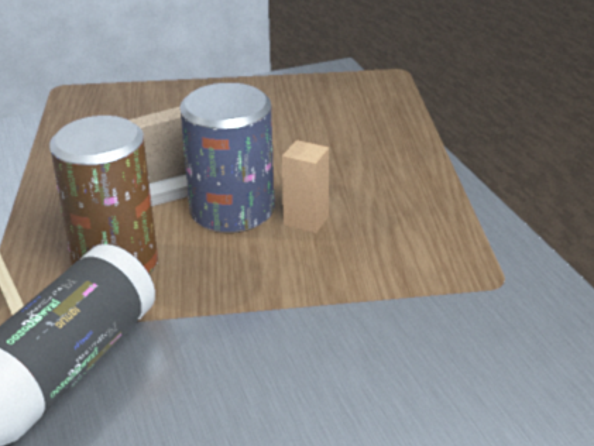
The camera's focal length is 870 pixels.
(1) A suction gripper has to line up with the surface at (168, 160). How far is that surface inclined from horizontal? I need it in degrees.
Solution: roughly 90 degrees
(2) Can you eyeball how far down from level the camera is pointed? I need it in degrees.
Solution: roughly 36 degrees
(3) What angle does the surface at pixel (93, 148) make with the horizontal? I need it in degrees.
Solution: roughly 1 degree
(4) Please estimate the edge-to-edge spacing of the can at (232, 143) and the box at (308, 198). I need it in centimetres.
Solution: roughly 1.4 cm
